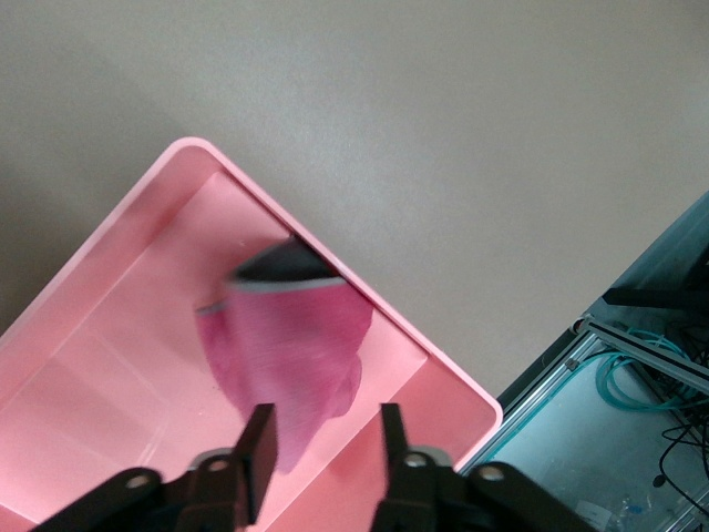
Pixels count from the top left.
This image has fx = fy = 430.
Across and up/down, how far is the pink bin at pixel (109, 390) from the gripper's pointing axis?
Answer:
171 mm to the left, then 48 mm down.
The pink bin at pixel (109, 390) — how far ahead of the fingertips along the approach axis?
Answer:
146 mm.
